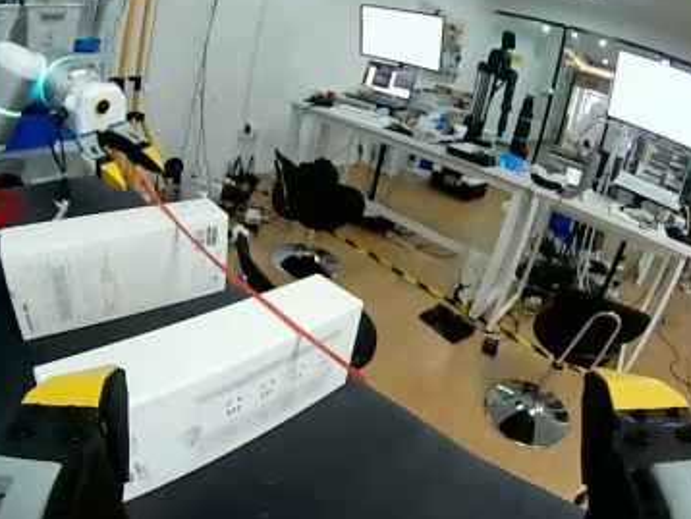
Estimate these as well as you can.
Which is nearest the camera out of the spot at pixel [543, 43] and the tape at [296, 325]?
the tape at [296, 325]
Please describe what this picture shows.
The picture shows two long white boxes and a red cord on a black surface in front of a gripper with yellow-topped jaws, with a robotic arm at the upper left and desks, monitors and chairs in the background.
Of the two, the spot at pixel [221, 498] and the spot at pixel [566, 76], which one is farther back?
the spot at pixel [566, 76]
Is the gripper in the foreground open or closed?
The gripper is open.
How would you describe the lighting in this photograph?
Bright indoor lighting
